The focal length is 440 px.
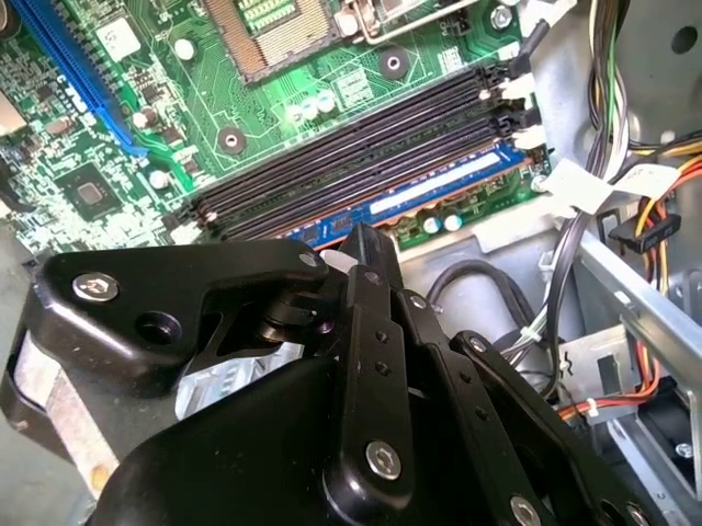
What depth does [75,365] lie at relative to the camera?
0.213 feet

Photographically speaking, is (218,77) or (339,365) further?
(218,77)

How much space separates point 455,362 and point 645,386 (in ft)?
0.560

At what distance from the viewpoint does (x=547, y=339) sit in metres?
0.179

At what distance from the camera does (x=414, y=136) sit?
0.613 ft

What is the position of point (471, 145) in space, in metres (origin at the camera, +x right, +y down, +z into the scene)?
(0.051, -0.049, 0.183)

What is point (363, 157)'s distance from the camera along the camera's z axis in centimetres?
18.7

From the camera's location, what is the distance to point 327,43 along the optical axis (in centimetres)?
16.7

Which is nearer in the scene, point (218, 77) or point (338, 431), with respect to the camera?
point (338, 431)

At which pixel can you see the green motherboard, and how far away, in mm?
(165, 132), 183 mm

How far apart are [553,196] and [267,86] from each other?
0.141 m

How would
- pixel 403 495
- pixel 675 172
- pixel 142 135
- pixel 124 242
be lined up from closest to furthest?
pixel 403 495 → pixel 675 172 → pixel 142 135 → pixel 124 242

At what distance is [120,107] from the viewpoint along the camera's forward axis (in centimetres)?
17.6

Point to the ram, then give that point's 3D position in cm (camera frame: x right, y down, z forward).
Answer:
[439, 187], at (3.5, -2.9, 16.9)

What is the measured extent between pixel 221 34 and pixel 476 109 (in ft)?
0.348

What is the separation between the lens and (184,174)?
0.636 feet

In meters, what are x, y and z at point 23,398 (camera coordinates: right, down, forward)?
(-0.054, 0.022, 0.071)

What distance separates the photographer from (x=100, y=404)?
64mm

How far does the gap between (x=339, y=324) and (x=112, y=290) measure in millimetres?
51
